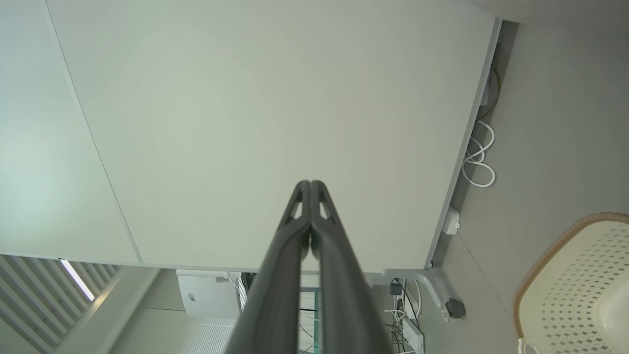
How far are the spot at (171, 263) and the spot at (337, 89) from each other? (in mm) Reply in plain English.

The 3D distance between the spot at (171, 263) and the spot at (337, 89) comes to 938 millimetres.

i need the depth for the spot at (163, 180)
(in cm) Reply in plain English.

Looking through the camera, the spot at (163, 180) is about 79.6 centimetres away.

